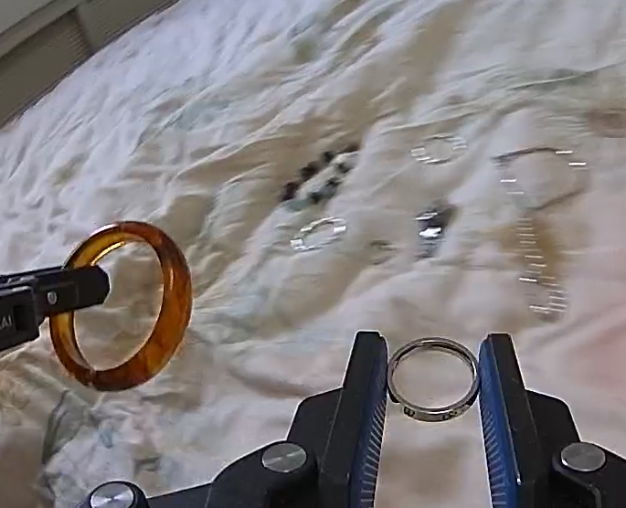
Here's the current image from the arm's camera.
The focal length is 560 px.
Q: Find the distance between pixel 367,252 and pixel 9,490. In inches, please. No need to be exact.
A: 12 inches
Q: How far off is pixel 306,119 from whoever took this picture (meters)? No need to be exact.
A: 0.52 meters
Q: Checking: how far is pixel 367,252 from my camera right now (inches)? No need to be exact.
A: 16 inches
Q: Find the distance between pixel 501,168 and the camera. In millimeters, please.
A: 409 millimeters
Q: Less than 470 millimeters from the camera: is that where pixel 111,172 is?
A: no
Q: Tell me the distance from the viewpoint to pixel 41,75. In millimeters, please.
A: 1545 millimeters
